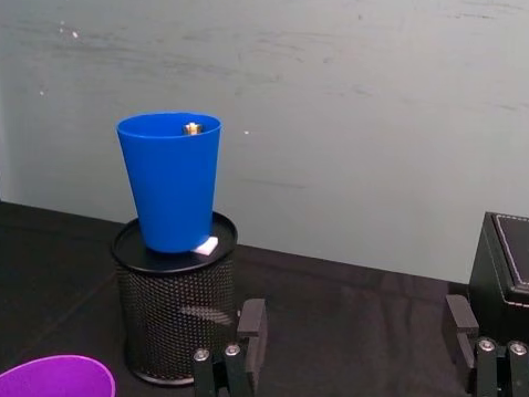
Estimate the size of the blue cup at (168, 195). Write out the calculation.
Real size ≈ 9.4 cm
Endpoints: (168, 113), (168, 252)
Apparent size = 252 - 113 = 139 px
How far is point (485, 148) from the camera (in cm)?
70.5
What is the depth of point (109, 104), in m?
0.80
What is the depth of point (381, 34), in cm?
67.6
